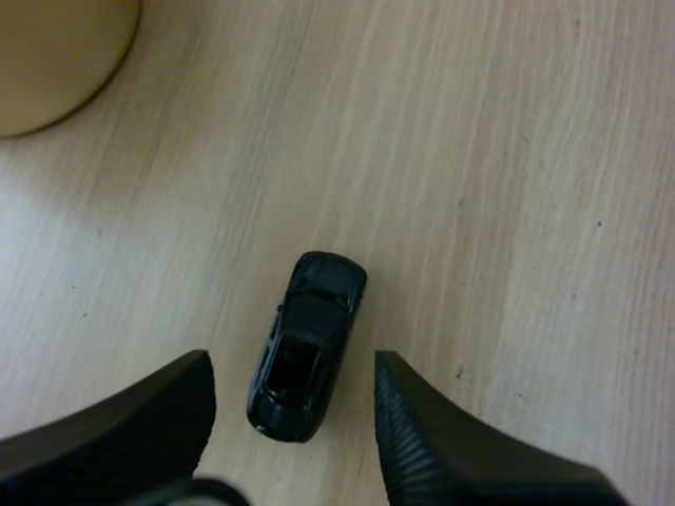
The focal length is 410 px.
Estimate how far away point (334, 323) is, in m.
0.144
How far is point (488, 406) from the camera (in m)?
0.151
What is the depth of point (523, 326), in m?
0.155
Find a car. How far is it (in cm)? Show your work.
Position in the image: (299, 364)
Opposite edges: (274, 439), (336, 254)
Size in pixels = √((336 − 274)² + (439 − 254)²) = 195 px
Real size ≈ 6.8 cm
Distance = focal length × real size ÷ size in pixels = 410 × 6.8 ÷ 195 = 14.3 cm
